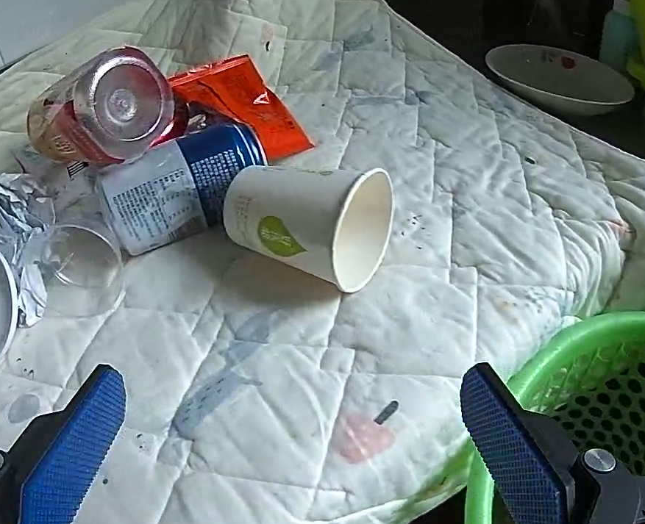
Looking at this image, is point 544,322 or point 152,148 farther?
point 152,148

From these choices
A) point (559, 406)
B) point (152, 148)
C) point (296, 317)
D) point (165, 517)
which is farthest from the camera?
point (559, 406)

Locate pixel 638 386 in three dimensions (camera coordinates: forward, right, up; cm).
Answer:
(29.6, 26.1, -10.4)

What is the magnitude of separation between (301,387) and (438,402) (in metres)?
0.069

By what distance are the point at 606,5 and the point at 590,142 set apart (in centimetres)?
37.8

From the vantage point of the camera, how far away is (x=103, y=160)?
0.255 metres

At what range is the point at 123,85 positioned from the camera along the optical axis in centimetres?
24.2

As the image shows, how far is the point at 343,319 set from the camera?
249 millimetres

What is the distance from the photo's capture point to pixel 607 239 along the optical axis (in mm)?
273

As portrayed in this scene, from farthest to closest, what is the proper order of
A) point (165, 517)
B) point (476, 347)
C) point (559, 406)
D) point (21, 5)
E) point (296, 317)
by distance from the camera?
point (21, 5), point (559, 406), point (296, 317), point (476, 347), point (165, 517)

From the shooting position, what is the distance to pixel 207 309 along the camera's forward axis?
0.860ft

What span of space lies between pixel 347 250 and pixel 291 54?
33.5cm

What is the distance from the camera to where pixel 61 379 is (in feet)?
0.751

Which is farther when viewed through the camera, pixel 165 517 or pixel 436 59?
pixel 436 59

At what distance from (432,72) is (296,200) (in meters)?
0.304

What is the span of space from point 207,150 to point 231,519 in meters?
0.218

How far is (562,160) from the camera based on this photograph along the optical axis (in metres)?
0.341

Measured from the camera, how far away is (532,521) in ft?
0.236

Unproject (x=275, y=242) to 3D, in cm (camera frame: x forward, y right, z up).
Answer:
(24.6, -2.6, 1.1)

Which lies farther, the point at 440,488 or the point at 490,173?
the point at 490,173

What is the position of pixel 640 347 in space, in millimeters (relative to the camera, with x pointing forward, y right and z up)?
(275, 240, -66)

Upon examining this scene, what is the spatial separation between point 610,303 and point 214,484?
0.291 metres

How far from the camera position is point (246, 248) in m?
0.298
